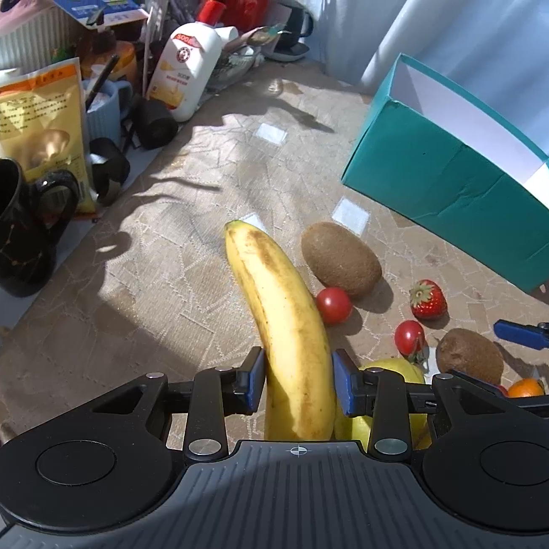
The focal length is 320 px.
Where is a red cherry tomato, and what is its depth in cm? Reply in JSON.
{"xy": [335, 305], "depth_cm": 22.2}
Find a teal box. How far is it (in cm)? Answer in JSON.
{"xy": [438, 157], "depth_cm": 25.0}
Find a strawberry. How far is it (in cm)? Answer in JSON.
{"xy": [426, 298], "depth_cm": 24.2}
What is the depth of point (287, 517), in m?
0.04
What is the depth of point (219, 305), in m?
0.22
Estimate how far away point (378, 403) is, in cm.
8.1
